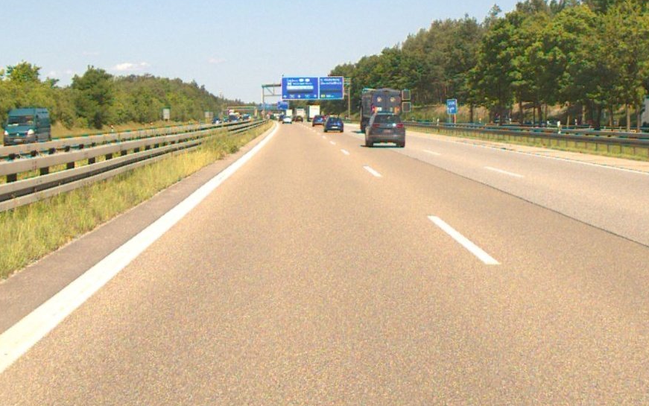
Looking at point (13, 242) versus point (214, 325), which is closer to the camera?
point (214, 325)

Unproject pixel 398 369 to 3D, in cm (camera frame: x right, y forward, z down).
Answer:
(44, 729, 95)

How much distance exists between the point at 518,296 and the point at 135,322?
3.31 m

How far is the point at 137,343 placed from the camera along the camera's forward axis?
802cm

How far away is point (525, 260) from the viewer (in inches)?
498

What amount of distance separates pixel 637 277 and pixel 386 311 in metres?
3.16

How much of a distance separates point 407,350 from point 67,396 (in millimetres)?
2324

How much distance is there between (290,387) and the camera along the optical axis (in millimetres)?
6820

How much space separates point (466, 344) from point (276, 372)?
1.51m

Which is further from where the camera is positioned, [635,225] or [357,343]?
[635,225]

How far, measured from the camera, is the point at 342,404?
21.1ft

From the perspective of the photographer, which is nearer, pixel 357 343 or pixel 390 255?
pixel 357 343

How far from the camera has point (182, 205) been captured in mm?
19567

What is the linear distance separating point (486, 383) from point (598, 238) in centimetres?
833

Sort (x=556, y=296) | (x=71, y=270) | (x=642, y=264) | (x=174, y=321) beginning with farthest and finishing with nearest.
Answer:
1. (x=642, y=264)
2. (x=71, y=270)
3. (x=556, y=296)
4. (x=174, y=321)

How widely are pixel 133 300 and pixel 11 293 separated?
113 cm

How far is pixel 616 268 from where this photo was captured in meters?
12.1

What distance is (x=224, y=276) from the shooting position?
11.3 m

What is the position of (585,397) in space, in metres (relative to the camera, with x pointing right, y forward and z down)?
(1.42, 6.60, 1.00)

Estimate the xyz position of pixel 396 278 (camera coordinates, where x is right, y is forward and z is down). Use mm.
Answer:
(669, 11207, 660)

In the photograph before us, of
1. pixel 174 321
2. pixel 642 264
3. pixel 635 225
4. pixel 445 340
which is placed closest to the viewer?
pixel 445 340

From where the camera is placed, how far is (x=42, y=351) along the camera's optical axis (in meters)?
7.69

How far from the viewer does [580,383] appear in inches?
277
